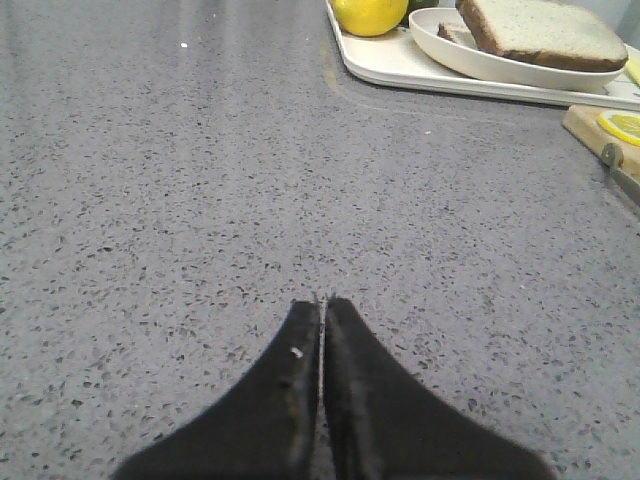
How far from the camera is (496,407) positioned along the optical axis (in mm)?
158

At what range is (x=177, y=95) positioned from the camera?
32.4 cm

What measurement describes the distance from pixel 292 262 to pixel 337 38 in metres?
0.312

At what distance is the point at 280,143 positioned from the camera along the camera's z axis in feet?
0.946

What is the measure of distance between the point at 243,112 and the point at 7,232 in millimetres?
161

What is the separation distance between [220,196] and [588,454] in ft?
0.571

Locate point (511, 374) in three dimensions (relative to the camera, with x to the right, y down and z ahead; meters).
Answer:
(0.065, 0.054, 0.170)

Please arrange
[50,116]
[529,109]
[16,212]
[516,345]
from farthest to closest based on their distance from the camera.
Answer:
[529,109] > [50,116] > [16,212] > [516,345]

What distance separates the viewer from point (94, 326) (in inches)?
6.36

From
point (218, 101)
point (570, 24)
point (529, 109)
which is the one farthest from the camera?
point (570, 24)

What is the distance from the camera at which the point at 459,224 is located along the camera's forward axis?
0.800 feet

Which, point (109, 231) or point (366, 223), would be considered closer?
point (109, 231)

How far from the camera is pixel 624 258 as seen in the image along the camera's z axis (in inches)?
9.42

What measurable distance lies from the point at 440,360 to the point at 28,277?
148 mm

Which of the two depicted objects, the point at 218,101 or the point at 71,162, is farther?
the point at 218,101

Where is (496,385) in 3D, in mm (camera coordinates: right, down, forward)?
(59, 56, 165)

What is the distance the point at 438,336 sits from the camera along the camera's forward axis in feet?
0.588

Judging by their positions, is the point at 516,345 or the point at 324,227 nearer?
the point at 516,345

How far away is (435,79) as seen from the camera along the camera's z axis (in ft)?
1.271

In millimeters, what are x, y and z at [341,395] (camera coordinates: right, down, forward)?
(4, 31, 87)

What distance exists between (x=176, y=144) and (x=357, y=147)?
0.347 ft

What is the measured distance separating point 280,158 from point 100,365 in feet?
0.501

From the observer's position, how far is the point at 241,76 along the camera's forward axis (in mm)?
371
